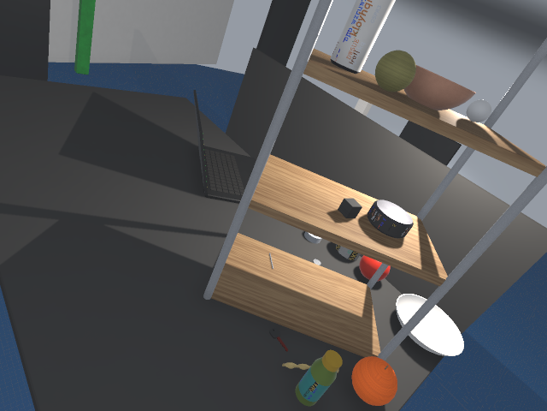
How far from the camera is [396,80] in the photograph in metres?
0.480

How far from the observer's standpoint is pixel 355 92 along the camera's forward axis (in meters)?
0.467

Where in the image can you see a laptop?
[222, 169]

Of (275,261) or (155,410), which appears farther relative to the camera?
(275,261)

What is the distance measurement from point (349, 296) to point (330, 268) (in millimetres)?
113

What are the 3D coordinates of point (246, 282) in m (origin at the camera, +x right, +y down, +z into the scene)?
(-0.058, 0.168, 0.740)

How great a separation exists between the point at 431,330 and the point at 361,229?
1.407ft

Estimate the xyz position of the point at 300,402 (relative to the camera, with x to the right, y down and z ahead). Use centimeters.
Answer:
(4.6, 33.5, 58.3)

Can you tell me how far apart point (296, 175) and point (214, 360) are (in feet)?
1.262

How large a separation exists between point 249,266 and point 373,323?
1.038ft

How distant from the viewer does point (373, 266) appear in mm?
910

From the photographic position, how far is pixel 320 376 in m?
0.545

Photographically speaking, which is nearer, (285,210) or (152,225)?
(285,210)

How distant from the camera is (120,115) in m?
1.207

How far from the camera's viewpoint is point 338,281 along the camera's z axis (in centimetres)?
86.5

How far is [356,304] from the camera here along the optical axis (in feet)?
2.688

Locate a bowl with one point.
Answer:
(431, 327)

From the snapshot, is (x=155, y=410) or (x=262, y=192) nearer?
(x=155, y=410)

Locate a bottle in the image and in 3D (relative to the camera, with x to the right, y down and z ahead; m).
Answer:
[318,378], at (0.072, 0.276, 0.547)

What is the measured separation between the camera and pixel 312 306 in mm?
758

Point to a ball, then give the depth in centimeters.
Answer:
(395,70), 47.4 centimeters
